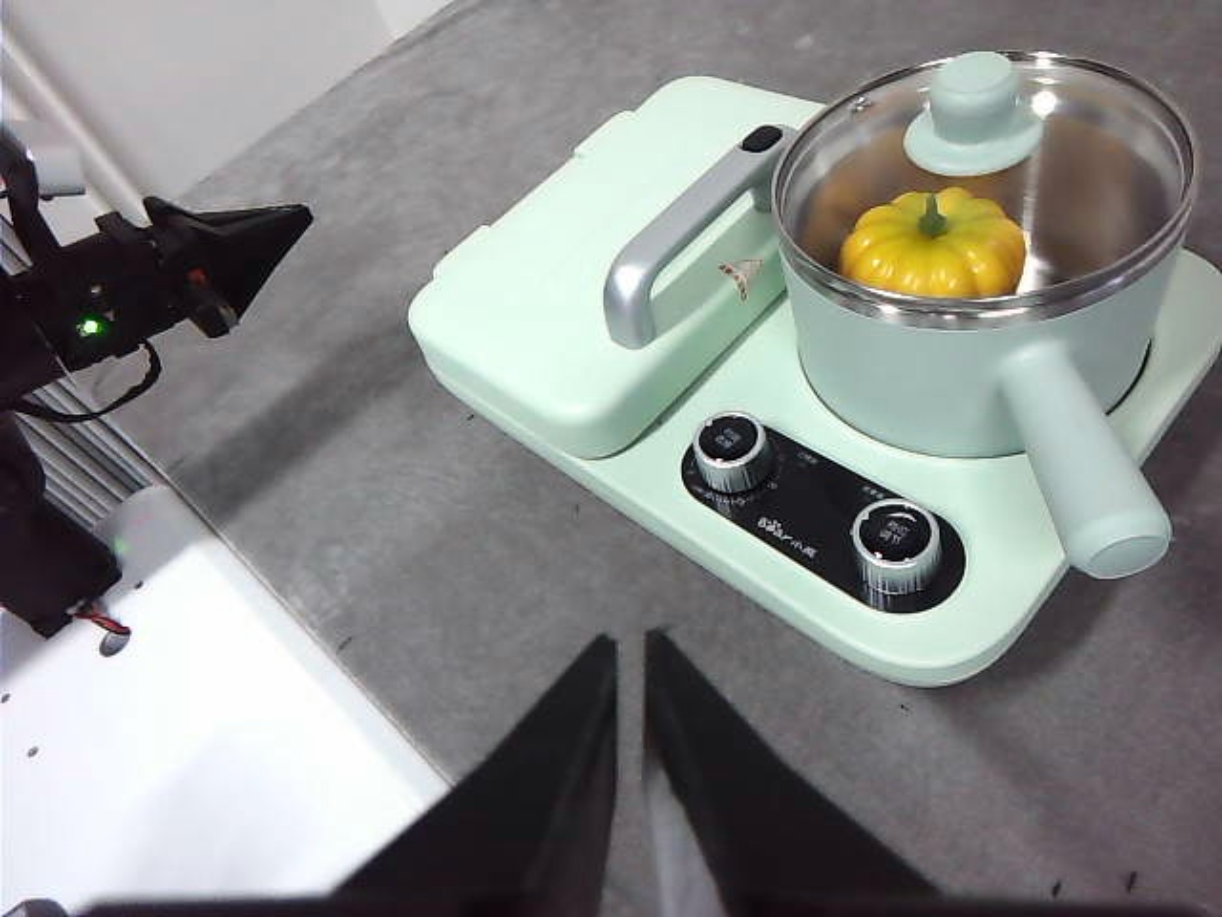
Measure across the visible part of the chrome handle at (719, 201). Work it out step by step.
Real size ≈ 13.3 cm
Opposite edges: (608, 328), (785, 127)
Size in the image = sqrt((785 - 608)^2 + (328 - 127)^2) = 268 px
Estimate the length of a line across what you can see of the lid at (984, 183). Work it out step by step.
Real size ≈ 10.4 cm
Opposite edges: (984, 52), (984, 325)
Size in the image = 325 - 52 = 273 px
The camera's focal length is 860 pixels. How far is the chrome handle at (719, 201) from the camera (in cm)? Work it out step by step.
Depth = focal length * real size / size in the image = 860 * 13.3 / 268 = 42.7 cm
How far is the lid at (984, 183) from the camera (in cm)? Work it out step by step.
Depth = focal length * real size / size in the image = 860 * 10.4 / 273 = 32.8 cm
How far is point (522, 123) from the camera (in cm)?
74.2
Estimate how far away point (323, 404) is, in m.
0.586
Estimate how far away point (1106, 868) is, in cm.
31.4
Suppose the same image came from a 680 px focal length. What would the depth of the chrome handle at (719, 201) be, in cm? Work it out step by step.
Depth = focal length * real size / size in the image = 680 * 13.3 / 268 = 33.7 cm
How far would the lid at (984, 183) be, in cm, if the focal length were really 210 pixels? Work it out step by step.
Depth = focal length * real size / size in the image = 210 * 10.4 / 273 = 8.0 cm
